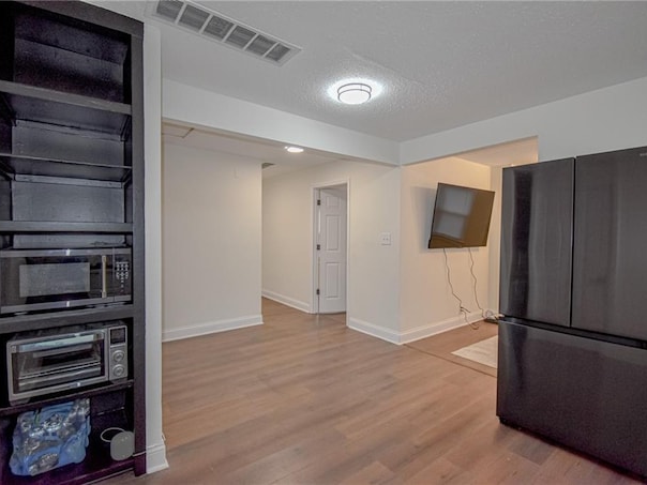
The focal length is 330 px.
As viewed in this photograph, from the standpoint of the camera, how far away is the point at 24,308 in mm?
1574

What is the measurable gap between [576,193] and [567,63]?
0.81 meters

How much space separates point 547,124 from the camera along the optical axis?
270cm

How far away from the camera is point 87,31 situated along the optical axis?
170cm

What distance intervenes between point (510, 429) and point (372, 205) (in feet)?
9.54

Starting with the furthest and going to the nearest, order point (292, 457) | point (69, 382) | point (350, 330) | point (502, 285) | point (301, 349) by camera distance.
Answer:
1. point (350, 330)
2. point (301, 349)
3. point (502, 285)
4. point (292, 457)
5. point (69, 382)

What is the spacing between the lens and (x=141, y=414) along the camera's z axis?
1.79 m

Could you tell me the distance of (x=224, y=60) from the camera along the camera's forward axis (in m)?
2.10

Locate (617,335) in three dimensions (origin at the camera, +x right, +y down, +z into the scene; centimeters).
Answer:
(169, 54, 191)

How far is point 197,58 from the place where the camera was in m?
2.08

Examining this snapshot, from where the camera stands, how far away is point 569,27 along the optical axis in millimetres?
1712

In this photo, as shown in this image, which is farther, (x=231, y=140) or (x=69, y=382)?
(x=231, y=140)

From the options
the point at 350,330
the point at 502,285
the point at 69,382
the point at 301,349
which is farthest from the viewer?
the point at 350,330

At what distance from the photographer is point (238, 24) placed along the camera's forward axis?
5.66 ft

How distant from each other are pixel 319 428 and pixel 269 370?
111 cm

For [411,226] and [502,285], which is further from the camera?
[411,226]

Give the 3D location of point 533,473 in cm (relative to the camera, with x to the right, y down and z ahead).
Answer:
(121, 133, 191)

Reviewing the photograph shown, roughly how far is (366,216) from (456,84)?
7.75 ft

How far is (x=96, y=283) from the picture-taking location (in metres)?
1.77

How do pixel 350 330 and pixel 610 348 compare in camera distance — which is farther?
pixel 350 330

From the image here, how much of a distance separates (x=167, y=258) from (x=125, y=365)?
103 inches

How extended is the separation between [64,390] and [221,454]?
0.96 m

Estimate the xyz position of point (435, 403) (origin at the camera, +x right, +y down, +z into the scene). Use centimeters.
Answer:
(91, 131, 271)
